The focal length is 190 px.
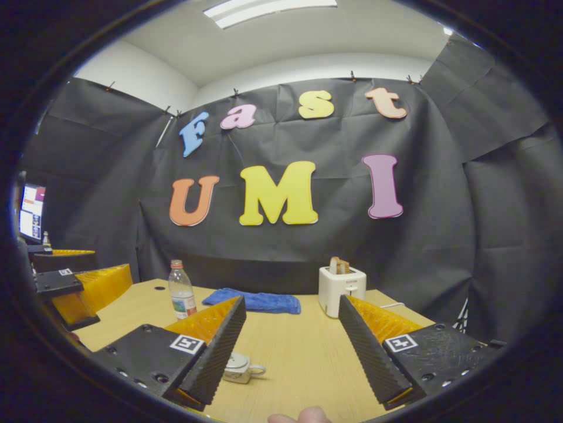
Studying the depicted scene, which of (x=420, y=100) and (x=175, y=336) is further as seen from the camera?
(x=420, y=100)

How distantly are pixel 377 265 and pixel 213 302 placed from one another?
0.676 m

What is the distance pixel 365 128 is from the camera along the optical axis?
76.7 cm

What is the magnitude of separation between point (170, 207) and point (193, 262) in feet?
1.283

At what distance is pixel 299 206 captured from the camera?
78.8 centimetres

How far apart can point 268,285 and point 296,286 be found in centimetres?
12.4

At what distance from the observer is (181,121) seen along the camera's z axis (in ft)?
3.845

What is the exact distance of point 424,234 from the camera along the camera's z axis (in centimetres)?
60.6

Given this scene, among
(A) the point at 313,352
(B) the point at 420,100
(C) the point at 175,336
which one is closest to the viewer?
(C) the point at 175,336

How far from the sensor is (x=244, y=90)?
1.236 meters

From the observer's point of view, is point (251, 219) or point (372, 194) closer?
point (372, 194)

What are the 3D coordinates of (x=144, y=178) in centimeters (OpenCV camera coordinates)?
(-94.9, -26.1, 101.0)

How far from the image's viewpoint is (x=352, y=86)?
0.878 metres

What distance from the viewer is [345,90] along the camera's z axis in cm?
87.8

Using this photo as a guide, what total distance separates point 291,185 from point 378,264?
54.4 cm

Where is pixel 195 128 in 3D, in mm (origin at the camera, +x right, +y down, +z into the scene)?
(-622, -674, 1109)

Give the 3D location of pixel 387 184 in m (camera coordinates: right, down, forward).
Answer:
(0.431, -0.128, 0.668)

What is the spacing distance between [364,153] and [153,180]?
1.258 metres

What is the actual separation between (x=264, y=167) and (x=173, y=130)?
953mm

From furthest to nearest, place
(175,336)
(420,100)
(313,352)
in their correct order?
(420,100) → (313,352) → (175,336)

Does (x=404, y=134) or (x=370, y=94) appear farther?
(x=370, y=94)

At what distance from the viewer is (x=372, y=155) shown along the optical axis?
0.706m

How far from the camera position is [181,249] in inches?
33.53
